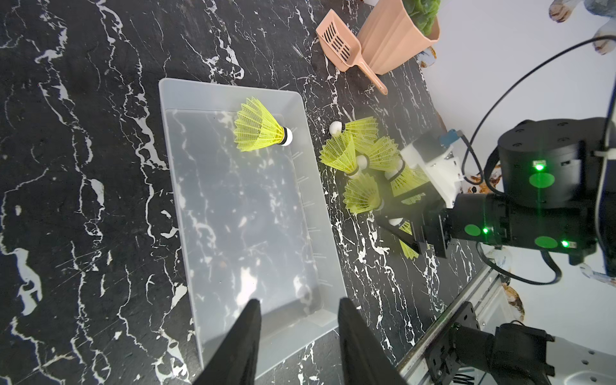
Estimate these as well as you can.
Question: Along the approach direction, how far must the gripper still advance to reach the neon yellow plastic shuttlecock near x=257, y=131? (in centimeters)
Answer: 20.9

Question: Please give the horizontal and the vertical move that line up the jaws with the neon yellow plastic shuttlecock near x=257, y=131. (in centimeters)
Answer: 5.5 to the left, 2.5 up

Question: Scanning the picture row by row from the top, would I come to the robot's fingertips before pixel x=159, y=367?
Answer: yes

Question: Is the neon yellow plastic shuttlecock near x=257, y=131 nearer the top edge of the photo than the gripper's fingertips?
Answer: yes

